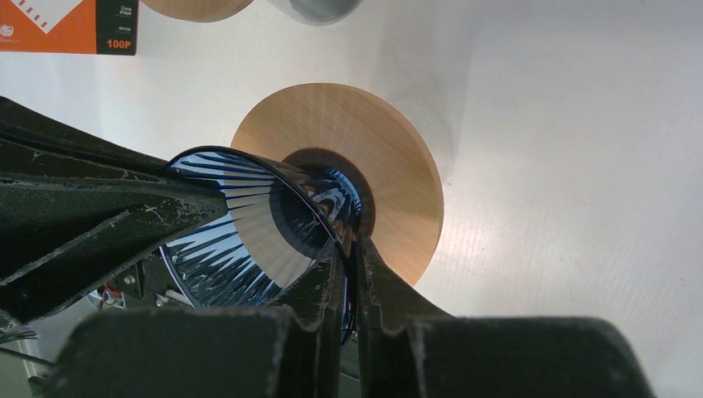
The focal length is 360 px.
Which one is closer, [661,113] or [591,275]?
[661,113]

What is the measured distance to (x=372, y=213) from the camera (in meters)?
0.165

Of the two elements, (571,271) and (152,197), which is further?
(571,271)

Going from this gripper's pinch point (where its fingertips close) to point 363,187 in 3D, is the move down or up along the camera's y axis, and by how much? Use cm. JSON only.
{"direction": "up", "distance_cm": 2.2}

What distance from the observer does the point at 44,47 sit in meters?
0.311

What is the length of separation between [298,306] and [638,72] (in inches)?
10.54

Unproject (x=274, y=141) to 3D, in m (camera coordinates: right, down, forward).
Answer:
(-0.040, -0.029, 0.178)

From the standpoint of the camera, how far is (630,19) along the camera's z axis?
222 millimetres

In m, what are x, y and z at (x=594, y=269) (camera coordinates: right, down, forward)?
(0.185, 0.054, 0.272)

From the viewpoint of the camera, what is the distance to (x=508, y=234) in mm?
291

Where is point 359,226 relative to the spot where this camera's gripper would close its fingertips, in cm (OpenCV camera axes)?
(0.4, -0.4, 1.7)

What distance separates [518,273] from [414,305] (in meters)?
0.255

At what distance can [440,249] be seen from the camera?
318mm

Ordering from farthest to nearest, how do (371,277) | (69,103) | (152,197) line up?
(69,103)
(152,197)
(371,277)

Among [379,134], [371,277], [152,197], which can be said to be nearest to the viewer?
[371,277]

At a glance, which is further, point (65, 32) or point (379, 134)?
point (65, 32)

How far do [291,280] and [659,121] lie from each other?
0.832 ft

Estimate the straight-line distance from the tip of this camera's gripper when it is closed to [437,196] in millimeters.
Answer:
42

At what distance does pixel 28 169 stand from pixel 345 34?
25.0cm

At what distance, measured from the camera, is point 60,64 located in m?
0.446

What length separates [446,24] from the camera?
0.863ft

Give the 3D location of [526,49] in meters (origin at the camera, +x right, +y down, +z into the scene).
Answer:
(0.120, -0.105, 0.248)

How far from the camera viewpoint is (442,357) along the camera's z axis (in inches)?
1.20

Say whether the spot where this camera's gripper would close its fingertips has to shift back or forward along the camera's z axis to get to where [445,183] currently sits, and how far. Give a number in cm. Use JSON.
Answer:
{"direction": "forward", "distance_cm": 14.9}

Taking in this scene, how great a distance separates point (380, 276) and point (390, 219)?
0.227 feet

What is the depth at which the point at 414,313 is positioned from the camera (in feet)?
0.238

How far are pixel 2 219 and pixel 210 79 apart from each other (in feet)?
0.947
